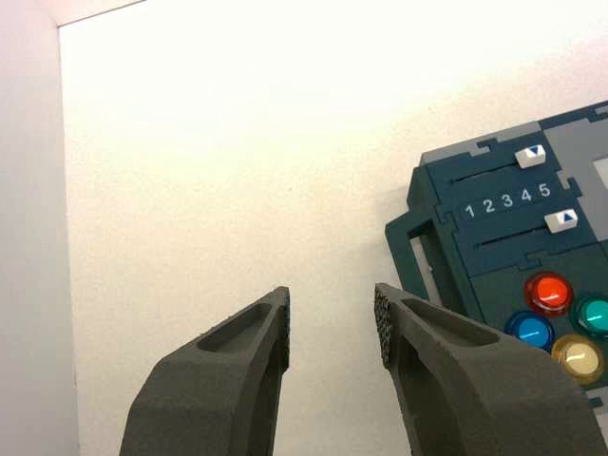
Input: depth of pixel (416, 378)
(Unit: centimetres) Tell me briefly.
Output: The distance from the camera to pixel (416, 378) is 11.1 cm.
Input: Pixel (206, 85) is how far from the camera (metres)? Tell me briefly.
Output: From the lens, pixel (206, 85) is about 0.510 m away.
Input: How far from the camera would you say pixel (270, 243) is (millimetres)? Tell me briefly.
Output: Pixel (270, 243) is at a depth of 435 mm.
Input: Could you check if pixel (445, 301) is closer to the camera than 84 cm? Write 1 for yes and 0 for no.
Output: 1
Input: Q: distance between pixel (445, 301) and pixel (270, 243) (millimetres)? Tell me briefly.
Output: The distance separating pixel (445, 301) and pixel (270, 243) is roughly 185 mm.
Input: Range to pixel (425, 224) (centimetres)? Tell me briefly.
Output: Pixel (425, 224) sits 33.3 cm from the camera.
